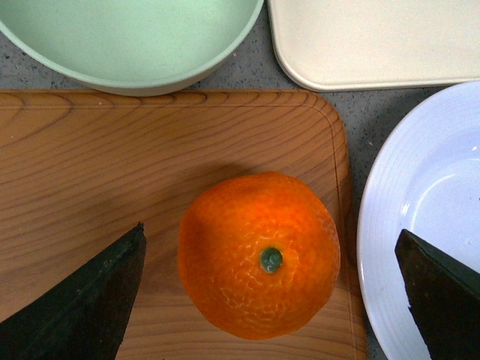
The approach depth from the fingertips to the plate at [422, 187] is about 3.8 in.
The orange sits 0.4 in from the gripper's fingertips.
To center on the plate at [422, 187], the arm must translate right.
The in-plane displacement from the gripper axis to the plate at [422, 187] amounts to 4.6 in right and 1.5 in down.
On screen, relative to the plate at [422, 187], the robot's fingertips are lower.
